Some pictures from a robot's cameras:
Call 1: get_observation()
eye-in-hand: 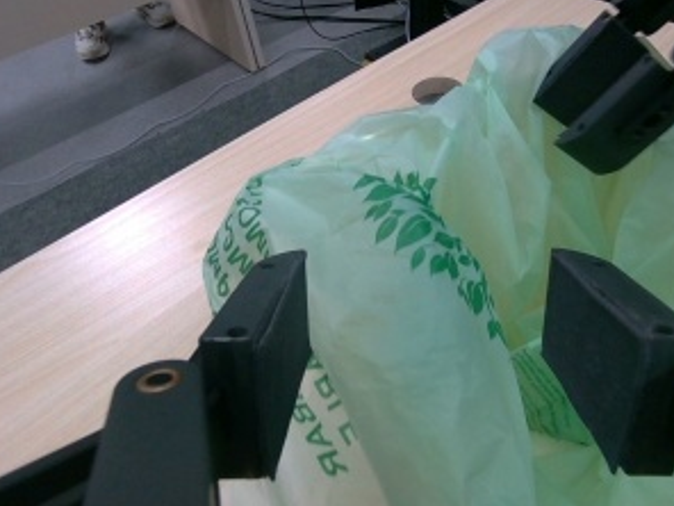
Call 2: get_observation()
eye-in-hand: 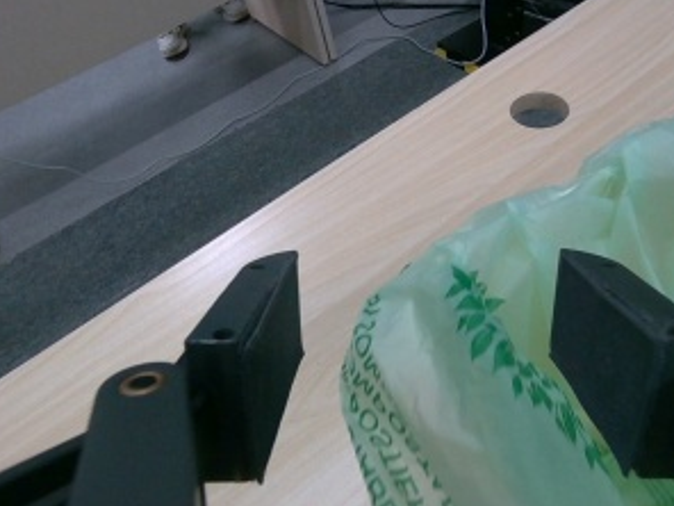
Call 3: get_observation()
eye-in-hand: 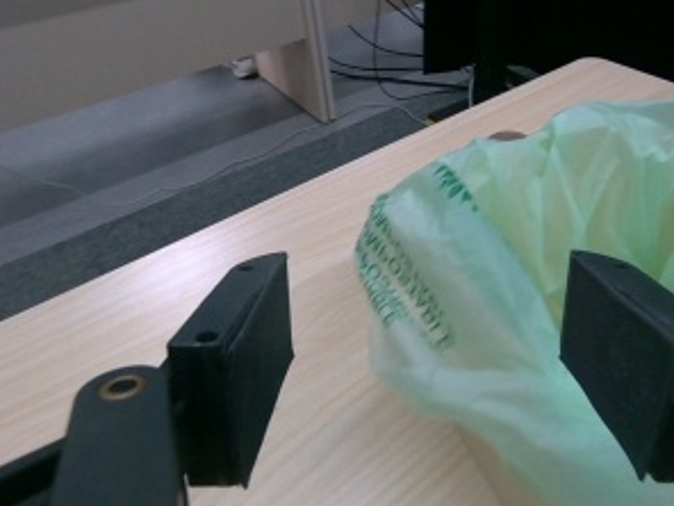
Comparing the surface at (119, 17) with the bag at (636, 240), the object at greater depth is the surface at (119, 17).
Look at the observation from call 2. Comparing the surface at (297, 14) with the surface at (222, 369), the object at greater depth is the surface at (297, 14).
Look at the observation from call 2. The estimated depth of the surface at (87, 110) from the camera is 189.8 cm.
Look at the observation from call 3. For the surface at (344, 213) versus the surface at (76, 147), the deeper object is the surface at (76, 147).
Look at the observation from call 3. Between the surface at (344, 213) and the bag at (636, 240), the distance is 26.7 cm.
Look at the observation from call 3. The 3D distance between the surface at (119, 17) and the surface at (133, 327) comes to 126.1 cm.
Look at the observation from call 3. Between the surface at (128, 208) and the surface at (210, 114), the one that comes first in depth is the surface at (128, 208).
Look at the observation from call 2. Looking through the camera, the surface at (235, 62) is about 187.6 cm away.
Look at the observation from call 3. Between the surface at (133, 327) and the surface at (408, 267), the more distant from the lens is the surface at (133, 327).
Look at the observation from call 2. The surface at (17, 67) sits 128.1 cm from the camera.
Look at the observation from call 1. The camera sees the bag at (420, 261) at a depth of 11.8 cm.
